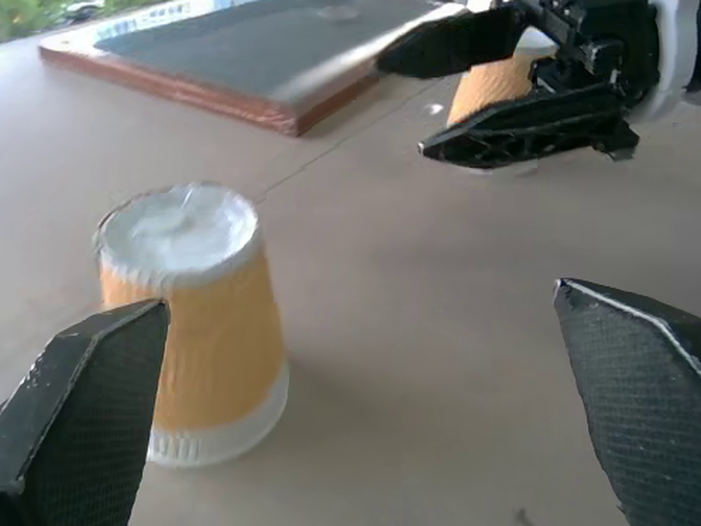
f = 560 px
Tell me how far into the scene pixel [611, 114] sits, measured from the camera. 25 centimeters.
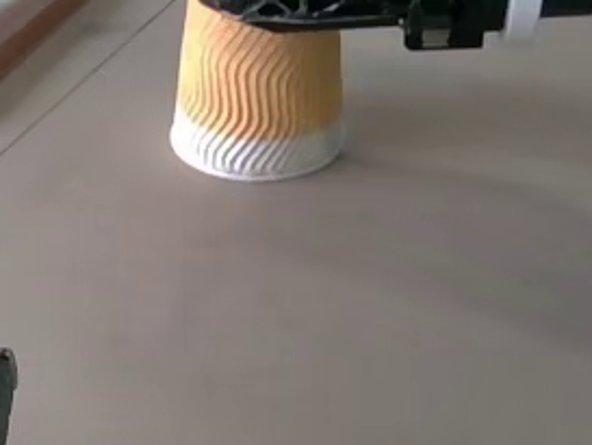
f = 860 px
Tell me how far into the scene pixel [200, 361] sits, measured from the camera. 27 centimeters.
